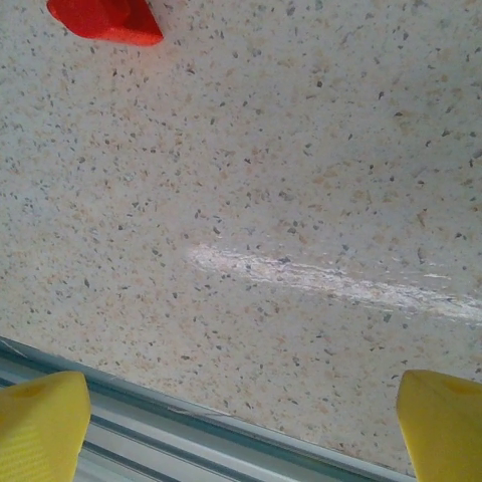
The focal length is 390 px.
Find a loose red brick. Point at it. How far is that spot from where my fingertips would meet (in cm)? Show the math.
Where the fingertips would meet: at (242, 391), depth ≈ 9.3 cm
Loose red brick: at (105, 20), depth ≈ 13.7 cm
Ahead = object depth - fingertip depth = 13.7 - 9.3 = 4.4 cm
Right of the fingertips ≈ -4.7 cm
Down from the fingertips ≈ -11.3 cm
Straight-line distance = sqrt(ahead^2 + right^2 + down^2) = sqrt(4.4^2 + (-4.7)^2 + (-11.3)^2) = 13.0 cm
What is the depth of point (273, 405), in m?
0.200
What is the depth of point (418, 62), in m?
0.127
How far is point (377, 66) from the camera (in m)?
0.133
